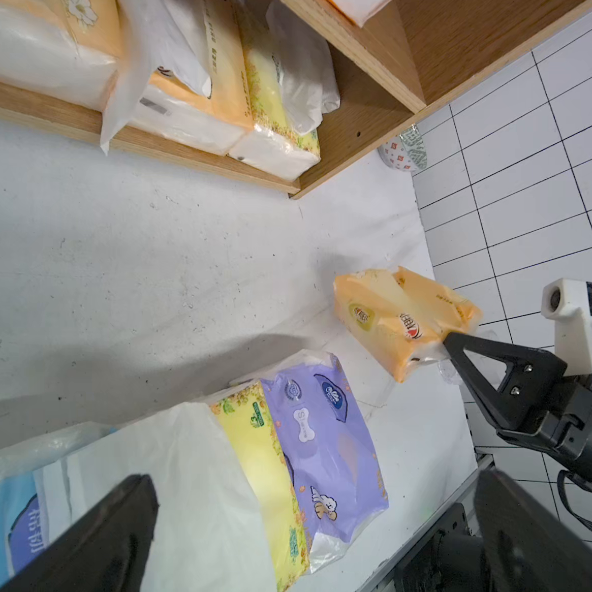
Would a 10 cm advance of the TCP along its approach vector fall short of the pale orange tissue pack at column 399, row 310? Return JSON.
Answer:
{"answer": true}
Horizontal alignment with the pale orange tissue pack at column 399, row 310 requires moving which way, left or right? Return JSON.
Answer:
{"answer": "right"}
